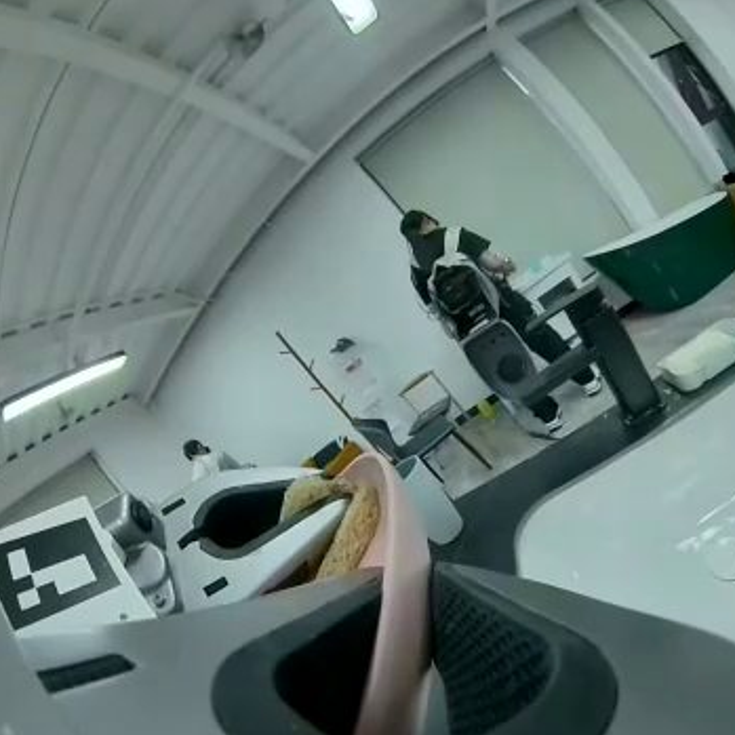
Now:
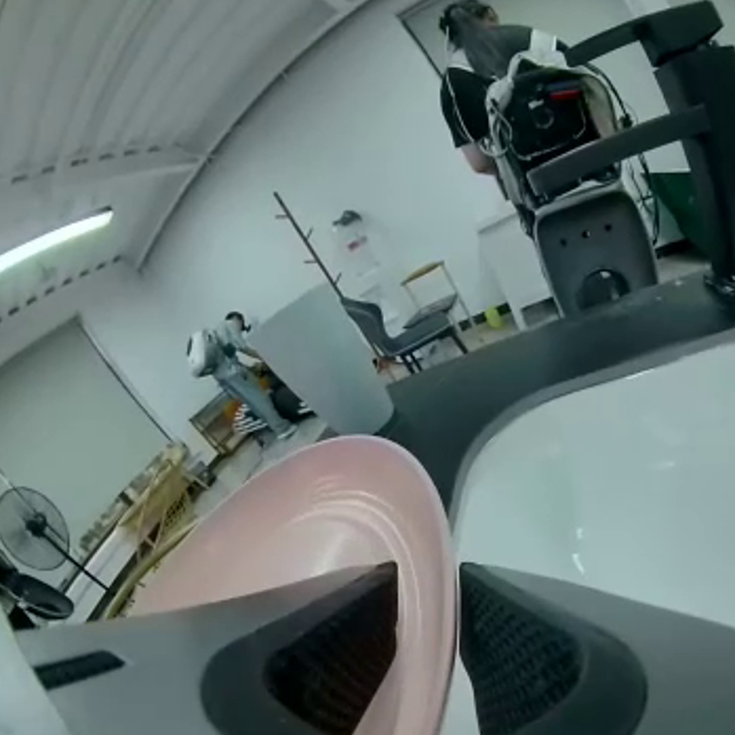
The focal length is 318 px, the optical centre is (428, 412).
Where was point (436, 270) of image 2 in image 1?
[428, 378]
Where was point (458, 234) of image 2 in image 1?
[440, 344]
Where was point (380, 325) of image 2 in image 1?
[388, 437]
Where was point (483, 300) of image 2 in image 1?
[473, 395]
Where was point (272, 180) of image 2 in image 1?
[267, 318]
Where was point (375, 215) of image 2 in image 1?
[365, 339]
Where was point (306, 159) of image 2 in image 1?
[296, 296]
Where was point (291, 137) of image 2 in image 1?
[280, 279]
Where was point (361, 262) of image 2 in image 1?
[360, 381]
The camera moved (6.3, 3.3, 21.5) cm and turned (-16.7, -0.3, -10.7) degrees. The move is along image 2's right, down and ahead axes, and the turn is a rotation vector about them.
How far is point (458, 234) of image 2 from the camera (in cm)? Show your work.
Same point in image 1: (440, 344)
Lens distortion: too large to triangulate
Depth by eye ≈ 231.6 cm
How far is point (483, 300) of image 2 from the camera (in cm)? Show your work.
Same point in image 1: (473, 395)
Lens distortion: small
Without the rotation = (473, 395) rotated by (16.7, 0.3, 10.7) degrees = (489, 308)
Parallax in y = 308 - 300 = 8 px, too small to triangulate
Depth by eye ≈ 257.1 cm
